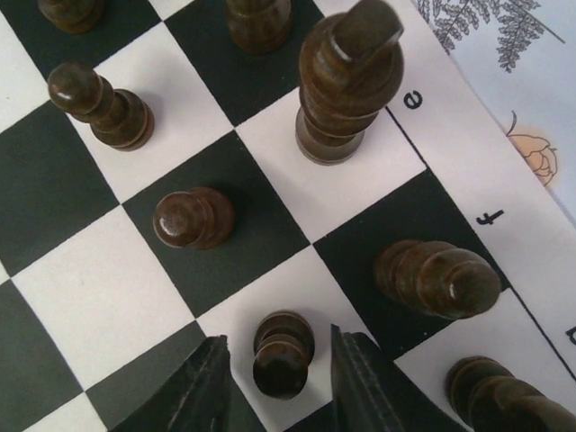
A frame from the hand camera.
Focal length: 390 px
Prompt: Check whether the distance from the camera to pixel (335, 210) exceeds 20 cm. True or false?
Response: False.

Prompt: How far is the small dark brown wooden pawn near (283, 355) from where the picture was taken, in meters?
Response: About 0.076 m from the camera.

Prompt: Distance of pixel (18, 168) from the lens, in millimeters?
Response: 107 mm.

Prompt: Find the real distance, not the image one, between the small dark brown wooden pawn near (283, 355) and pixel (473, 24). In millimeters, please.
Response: Around 99 mm, point to point.

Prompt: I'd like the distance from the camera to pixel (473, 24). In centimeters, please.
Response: 10.5 cm.

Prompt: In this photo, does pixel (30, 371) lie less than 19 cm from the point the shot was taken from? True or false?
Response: True.

